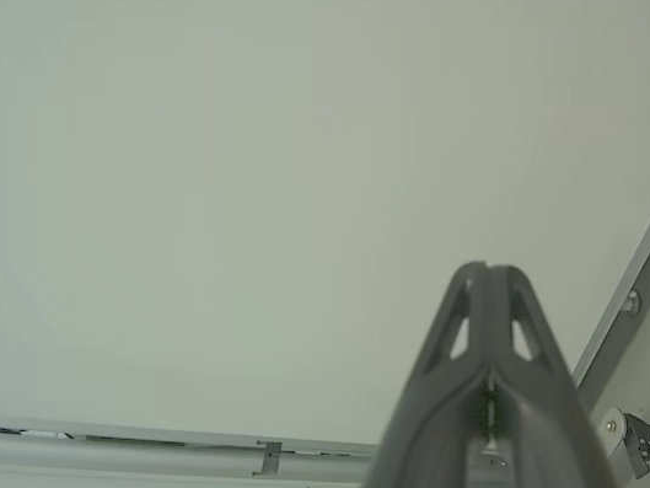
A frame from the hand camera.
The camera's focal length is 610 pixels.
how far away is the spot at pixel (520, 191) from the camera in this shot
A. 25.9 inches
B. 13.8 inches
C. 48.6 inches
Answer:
A.
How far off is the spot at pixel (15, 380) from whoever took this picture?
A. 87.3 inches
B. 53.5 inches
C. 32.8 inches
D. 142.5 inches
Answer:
C.
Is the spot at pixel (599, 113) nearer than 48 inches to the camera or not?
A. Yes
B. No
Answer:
A.
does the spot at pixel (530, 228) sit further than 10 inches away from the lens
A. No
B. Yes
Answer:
B.
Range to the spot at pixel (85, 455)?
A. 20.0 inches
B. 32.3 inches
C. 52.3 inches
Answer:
B.
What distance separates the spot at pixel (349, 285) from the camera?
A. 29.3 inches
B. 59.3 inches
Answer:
A.
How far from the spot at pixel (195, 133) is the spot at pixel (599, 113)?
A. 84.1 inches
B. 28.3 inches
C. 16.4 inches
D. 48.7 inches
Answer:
C.
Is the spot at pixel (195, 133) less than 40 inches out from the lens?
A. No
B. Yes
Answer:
B.
